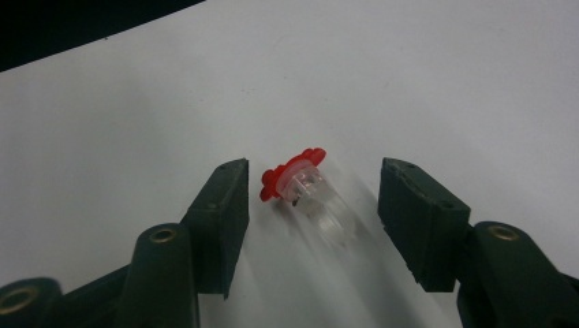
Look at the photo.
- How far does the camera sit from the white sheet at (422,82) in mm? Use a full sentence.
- The range from the camera to the white sheet at (422,82) is 140 millimeters.
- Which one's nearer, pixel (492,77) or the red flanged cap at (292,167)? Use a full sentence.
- Pixel (492,77) and the red flanged cap at (292,167) differ in depth, and the closer of them is the red flanged cap at (292,167).
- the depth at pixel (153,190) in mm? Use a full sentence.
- Pixel (153,190) sits 124 millimeters from the camera.
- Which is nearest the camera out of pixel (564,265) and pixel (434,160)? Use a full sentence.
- Looking at pixel (564,265) and pixel (434,160), what sits nearer the lens is pixel (564,265).
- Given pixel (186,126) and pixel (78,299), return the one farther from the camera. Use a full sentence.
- In terms of distance to the camera, between pixel (186,126) and pixel (78,299) the larger belongs to pixel (186,126).
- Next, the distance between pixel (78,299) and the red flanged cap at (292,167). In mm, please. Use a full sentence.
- The 3D distance between pixel (78,299) and the red flanged cap at (292,167) comes to 67 millimeters.
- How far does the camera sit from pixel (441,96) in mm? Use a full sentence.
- The camera is separated from pixel (441,96) by 134 millimeters.
